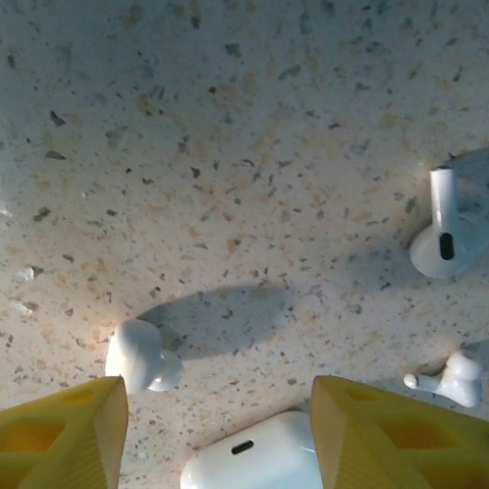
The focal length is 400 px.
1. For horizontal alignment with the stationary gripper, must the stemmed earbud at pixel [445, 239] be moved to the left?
Yes.
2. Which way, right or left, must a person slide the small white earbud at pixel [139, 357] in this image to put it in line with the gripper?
Right.
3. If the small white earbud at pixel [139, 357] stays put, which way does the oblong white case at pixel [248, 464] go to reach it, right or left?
Left.
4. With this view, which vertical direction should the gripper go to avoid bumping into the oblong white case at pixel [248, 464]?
Up.
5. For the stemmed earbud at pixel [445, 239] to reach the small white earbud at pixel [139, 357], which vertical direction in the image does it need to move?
Down.
